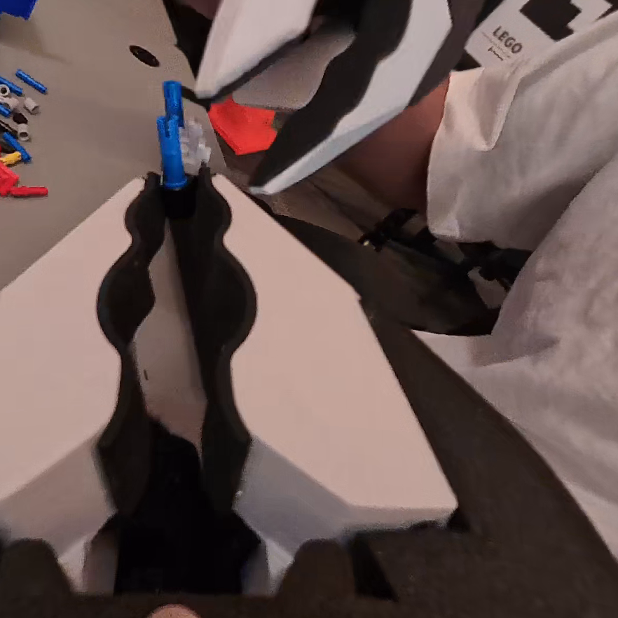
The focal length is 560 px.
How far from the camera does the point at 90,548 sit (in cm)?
19.9

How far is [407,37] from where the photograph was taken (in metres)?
0.170

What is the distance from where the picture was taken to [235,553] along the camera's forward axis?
9.33 inches

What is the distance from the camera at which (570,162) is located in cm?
37.9

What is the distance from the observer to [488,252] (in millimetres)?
1623

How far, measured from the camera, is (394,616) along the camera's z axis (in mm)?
58

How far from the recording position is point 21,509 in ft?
0.200

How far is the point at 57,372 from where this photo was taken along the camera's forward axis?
3.03 inches

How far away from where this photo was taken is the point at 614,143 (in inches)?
14.44
